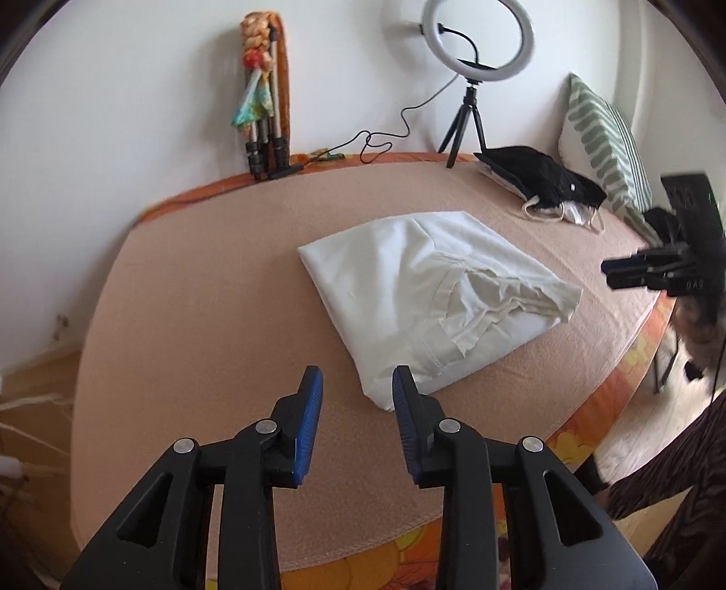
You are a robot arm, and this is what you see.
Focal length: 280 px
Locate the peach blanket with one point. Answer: (204,327)
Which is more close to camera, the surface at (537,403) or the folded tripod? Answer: the surface at (537,403)
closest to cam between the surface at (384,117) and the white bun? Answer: not visible
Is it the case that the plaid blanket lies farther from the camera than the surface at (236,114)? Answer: not in the image
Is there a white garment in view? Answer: yes
